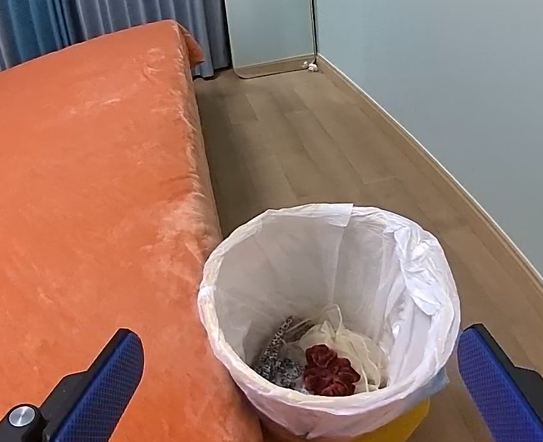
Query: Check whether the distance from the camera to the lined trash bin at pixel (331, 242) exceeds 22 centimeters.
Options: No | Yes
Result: Yes
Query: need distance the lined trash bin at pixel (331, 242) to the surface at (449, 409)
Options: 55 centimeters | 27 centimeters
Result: 55 centimeters
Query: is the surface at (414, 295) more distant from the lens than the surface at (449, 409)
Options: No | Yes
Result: No
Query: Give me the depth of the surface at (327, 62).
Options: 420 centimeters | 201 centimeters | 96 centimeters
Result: 201 centimeters
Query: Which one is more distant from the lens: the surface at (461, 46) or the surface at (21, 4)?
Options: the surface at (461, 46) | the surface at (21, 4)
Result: the surface at (21, 4)
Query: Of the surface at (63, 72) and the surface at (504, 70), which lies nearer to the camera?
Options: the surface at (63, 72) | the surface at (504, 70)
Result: the surface at (504, 70)
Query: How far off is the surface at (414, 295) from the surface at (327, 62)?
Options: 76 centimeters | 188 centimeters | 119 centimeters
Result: 188 centimeters
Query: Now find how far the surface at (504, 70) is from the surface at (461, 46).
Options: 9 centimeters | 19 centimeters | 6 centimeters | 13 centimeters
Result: 19 centimeters
